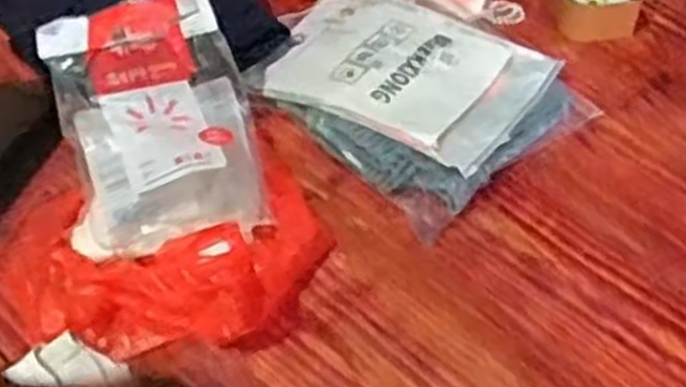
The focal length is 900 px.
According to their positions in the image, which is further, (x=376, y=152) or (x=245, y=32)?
(x=245, y=32)

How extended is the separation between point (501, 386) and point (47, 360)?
40.3cm

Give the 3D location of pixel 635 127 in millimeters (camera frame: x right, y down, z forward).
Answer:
(346, -77, 1026)

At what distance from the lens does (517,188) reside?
0.968 m

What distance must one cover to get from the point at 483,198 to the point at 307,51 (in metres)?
0.273

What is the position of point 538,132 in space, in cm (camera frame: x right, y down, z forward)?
(21.9, -6.8, 98.9)

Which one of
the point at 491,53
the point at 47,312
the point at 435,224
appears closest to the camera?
the point at 47,312

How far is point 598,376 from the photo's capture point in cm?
84.8

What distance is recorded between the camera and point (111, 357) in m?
0.864

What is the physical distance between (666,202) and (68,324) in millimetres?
620

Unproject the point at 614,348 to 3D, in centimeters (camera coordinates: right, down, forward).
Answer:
(26.6, 15.2, 86.1)

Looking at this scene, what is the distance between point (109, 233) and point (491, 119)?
40.8 centimetres

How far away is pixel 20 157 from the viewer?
993mm

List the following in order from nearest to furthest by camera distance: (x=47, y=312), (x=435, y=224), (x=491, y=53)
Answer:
(x=47, y=312), (x=435, y=224), (x=491, y=53)

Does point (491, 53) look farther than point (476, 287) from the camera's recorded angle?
Yes

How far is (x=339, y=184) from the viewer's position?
982 mm

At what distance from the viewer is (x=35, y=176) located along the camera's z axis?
100.3cm

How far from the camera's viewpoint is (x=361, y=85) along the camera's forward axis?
3.257ft

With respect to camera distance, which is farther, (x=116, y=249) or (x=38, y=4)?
(x=38, y=4)

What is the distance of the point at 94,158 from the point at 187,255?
0.487 ft

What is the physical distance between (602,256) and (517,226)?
96mm

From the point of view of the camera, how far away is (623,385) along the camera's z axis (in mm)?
840

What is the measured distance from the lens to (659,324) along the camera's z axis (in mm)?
874
